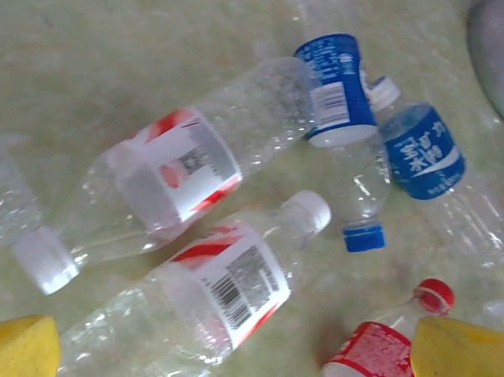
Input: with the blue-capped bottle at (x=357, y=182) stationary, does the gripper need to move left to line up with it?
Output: no
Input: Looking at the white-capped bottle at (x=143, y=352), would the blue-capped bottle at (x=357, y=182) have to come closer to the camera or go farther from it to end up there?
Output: closer
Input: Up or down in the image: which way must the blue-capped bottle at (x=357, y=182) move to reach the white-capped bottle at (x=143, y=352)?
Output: down
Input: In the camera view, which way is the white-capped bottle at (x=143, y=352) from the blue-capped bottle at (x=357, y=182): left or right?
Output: left
